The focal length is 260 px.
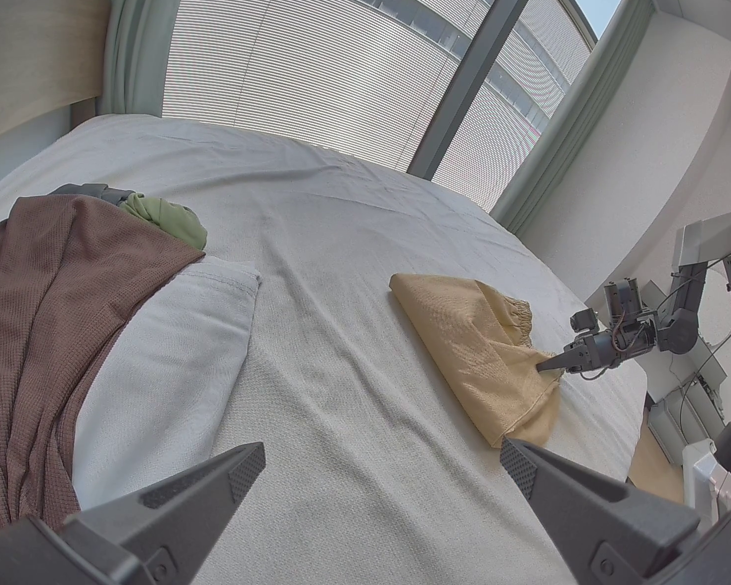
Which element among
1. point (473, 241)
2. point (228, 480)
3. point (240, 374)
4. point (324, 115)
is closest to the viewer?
point (228, 480)

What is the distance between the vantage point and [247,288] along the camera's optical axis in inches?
9.89

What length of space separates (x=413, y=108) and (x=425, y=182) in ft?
1.408

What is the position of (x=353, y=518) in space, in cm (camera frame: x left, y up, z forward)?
(1.1, -16.1, 14.2)

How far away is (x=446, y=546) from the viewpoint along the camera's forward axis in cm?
13.9

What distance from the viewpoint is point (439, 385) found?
10.86 inches

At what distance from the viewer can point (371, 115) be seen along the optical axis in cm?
117.6

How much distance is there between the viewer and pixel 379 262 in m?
0.432

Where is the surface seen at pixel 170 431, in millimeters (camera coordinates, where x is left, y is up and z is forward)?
(131, -88, 130)

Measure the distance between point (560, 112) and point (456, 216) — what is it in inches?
54.73

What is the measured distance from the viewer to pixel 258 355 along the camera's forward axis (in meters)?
0.223

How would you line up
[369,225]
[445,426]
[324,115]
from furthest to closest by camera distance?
[324,115] > [369,225] > [445,426]

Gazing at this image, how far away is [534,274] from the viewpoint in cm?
81.8

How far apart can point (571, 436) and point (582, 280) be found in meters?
1.844

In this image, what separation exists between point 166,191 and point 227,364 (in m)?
0.355

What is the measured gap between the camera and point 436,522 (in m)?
0.154

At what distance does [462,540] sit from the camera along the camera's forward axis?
145 mm

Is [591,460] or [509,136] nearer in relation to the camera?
[591,460]

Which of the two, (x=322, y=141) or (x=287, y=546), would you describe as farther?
(x=322, y=141)

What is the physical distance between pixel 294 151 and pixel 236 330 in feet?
2.613

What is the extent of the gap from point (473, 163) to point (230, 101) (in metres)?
1.399

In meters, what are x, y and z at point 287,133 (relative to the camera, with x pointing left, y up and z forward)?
(0.368, 0.747, 1.081)

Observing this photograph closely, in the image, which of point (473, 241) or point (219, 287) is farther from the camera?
point (473, 241)
